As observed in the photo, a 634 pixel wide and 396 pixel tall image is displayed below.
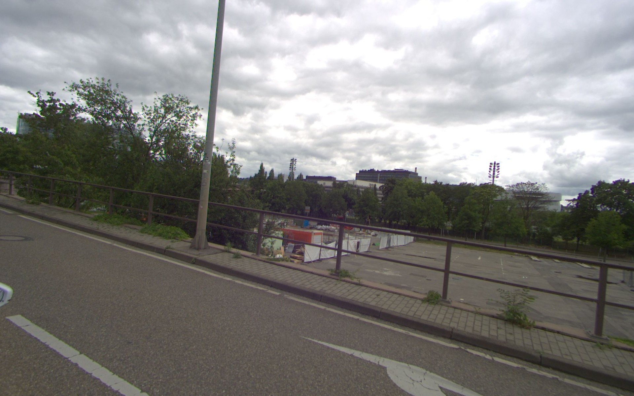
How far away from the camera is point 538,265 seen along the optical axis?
5023cm

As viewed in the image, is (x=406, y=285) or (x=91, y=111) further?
(x=406, y=285)

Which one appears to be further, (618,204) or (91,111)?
(618,204)

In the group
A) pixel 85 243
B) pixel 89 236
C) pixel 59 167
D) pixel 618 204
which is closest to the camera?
pixel 85 243

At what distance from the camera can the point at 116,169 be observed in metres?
13.8

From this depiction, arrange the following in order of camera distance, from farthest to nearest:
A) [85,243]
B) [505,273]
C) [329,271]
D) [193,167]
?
[505,273]
[329,271]
[193,167]
[85,243]

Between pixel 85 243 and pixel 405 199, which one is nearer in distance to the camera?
pixel 85 243

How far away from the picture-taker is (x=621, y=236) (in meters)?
61.3

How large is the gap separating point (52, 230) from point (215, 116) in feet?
18.0

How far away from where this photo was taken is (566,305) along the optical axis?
84.1 feet

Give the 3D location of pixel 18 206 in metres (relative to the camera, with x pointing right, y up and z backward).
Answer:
(-10.81, 0.02, -11.75)

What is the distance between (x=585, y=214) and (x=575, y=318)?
72.7 m

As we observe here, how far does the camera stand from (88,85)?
40.5 feet

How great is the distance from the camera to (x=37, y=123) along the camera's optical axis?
63.7ft

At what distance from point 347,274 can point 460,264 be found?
71.4 ft

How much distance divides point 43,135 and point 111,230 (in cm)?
1401

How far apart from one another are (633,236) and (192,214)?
94913 mm

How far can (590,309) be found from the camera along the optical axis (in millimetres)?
24932

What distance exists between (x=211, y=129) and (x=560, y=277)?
47590 mm

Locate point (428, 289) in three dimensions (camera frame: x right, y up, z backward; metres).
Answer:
(8.91, -6.42, -26.29)

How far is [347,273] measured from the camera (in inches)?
1150

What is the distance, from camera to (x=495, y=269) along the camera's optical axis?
4150 cm

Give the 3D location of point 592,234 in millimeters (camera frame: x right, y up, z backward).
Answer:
(53137, -5167, -63077)
